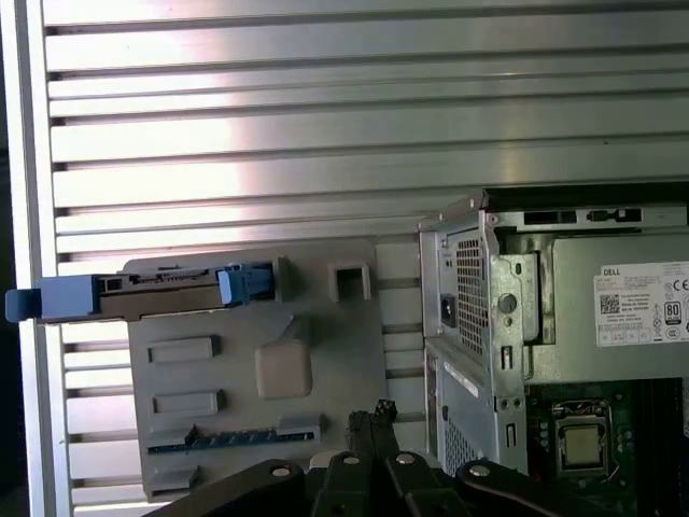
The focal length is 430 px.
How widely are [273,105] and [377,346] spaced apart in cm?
23.0

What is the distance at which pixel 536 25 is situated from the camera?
0.377 meters

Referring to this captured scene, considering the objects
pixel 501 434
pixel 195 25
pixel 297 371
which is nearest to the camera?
pixel 501 434

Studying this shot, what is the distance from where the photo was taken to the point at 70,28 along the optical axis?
37.1cm

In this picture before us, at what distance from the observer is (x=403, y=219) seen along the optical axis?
377mm

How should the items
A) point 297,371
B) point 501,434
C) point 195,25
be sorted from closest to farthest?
point 501,434
point 297,371
point 195,25

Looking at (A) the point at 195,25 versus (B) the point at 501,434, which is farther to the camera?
(A) the point at 195,25

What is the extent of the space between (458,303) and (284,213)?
0.546 feet

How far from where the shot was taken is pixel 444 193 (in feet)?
1.239

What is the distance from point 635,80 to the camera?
380 millimetres

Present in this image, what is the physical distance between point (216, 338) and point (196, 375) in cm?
3.6

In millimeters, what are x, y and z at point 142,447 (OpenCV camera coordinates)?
(-174, 159, 363)

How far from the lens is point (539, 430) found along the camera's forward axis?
0.357 meters

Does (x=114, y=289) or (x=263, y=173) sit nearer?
(x=114, y=289)

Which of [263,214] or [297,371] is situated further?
[263,214]

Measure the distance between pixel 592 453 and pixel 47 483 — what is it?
47.2cm

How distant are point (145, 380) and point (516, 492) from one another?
1.108ft

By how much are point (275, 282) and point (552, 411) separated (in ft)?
0.842

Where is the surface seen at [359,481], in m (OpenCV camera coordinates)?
(0.003, 0.053, 0.102)

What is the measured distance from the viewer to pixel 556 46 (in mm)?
378

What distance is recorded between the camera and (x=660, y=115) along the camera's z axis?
0.381m

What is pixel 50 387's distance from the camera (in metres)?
0.369

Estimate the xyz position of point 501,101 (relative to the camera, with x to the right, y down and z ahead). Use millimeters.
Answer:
(140, -144, 378)
